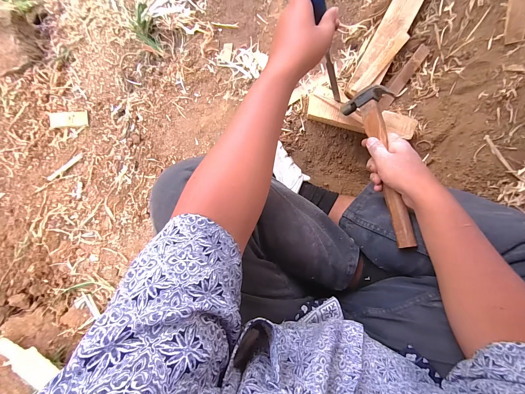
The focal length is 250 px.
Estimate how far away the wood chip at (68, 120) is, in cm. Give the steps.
Opposite edges: (49, 120), (88, 119)
Physical size across the line of sight: about 9.7 cm
Size in the image = sqrt((88 - 49)^2 + (120 - 119)^2) = 39 px
Distance from the camera = focal length * physical size / size in the image = 250 * 9.7 / 39 = 62.2 cm
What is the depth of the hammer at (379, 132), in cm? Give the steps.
Opposite edges: (375, 85), (400, 248)
Physical size across the line of sight: about 27.5 cm
Size in the image = sqrt((400 - 375)^2 + (248 - 85)^2) = 165 px
Distance from the camera = focal length * physical size / size in the image = 250 * 27.5 / 165 = 41.7 cm
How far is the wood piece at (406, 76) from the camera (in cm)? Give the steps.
Opposite edges: (426, 46), (380, 107)
Physical size across the line of sight: about 15.2 cm
Size in the image = sqrt((426 - 380)^2 + (107 - 46)^2) = 76 px
Distance from the camera = focal length * physical size / size in the image = 250 * 15.2 / 76 = 50.0 cm
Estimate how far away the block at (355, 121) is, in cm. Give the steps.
Opposite edges: (308, 107), (415, 131)
Physical size across the line of sight: about 22.2 cm
Size in the image = sqrt((415 - 308)^2 + (131 - 107)^2) = 110 px
Distance from the camera = focal length * physical size / size in the image = 250 * 22.2 / 110 = 50.5 cm
